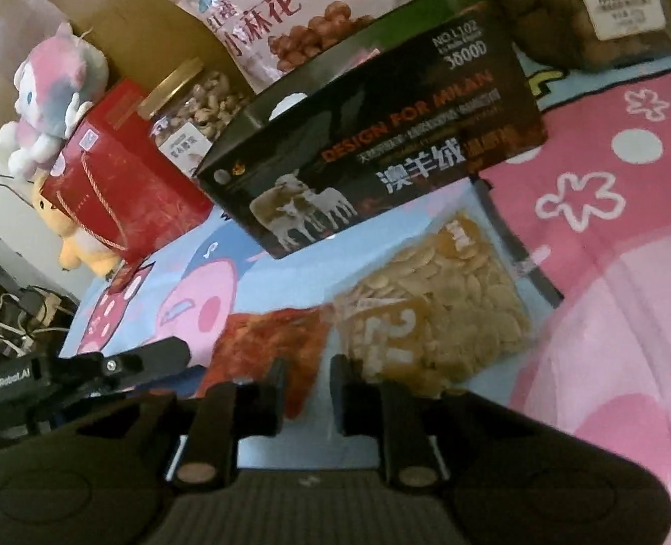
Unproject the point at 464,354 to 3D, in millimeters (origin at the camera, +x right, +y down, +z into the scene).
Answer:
(45, 28, 123)

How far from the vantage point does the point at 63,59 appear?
11.85 inches

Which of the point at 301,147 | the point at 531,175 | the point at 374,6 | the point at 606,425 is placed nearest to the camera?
the point at 606,425

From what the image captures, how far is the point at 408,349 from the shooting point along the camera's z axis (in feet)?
0.433

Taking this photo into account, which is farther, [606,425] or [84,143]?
[84,143]

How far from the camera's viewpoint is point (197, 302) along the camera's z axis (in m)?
0.295

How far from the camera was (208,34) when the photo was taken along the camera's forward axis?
0.345 m

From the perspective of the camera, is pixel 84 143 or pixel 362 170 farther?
pixel 84 143

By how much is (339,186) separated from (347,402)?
5.51 inches

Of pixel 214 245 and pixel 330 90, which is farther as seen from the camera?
pixel 214 245

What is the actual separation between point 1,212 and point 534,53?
3.105ft

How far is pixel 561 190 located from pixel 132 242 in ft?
1.623

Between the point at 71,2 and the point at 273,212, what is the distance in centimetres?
43.7

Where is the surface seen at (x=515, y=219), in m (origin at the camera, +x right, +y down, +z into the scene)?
(0.082, -0.024, 0.155)

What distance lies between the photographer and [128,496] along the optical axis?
0.144 feet

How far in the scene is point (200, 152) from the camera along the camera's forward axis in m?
0.339

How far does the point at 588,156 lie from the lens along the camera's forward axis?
146 millimetres

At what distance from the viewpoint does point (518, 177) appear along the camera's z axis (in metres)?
0.170

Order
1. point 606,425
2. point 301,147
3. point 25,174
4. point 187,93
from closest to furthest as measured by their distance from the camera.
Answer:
point 606,425
point 301,147
point 187,93
point 25,174

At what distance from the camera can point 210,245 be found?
35.6cm

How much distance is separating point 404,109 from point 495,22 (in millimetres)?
65

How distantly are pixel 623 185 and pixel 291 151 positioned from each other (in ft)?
0.552

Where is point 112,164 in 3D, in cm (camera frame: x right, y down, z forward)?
(-25.0, -12.5, 35.6)
